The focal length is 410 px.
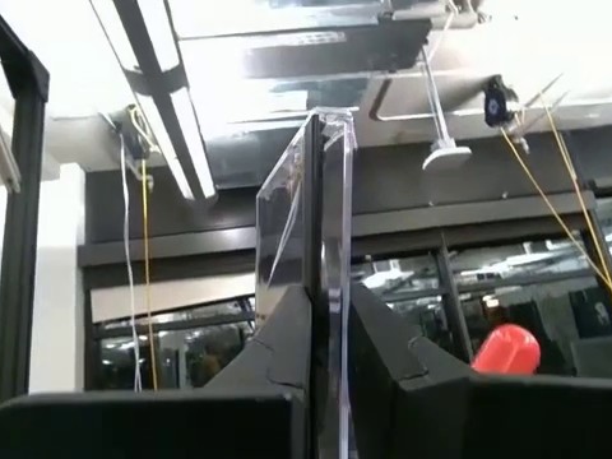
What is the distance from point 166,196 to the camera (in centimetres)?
363.0

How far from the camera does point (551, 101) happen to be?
3.40 meters

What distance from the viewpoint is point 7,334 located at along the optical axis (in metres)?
0.55

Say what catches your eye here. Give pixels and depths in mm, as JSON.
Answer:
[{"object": "case", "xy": [316, 203], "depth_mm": 95}]

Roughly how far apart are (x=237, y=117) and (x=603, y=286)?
3.62 metres

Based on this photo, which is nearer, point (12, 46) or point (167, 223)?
point (12, 46)

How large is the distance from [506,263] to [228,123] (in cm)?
284.5

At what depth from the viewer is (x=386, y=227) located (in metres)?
3.75

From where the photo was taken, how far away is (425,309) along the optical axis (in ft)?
12.79

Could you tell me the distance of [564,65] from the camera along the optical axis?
2972 millimetres

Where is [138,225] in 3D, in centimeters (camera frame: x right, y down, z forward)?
(-148.1, -4.0, 355.6)

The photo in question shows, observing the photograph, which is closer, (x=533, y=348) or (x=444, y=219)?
(x=533, y=348)

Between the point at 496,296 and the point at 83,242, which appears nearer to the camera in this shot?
the point at 83,242

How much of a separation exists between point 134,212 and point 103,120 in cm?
92.4

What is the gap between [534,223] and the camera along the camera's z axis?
3924 mm

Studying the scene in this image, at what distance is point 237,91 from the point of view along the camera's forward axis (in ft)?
8.85

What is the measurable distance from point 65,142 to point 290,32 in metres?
1.99

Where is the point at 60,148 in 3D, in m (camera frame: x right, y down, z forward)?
(-1.951, -0.644, 3.156)
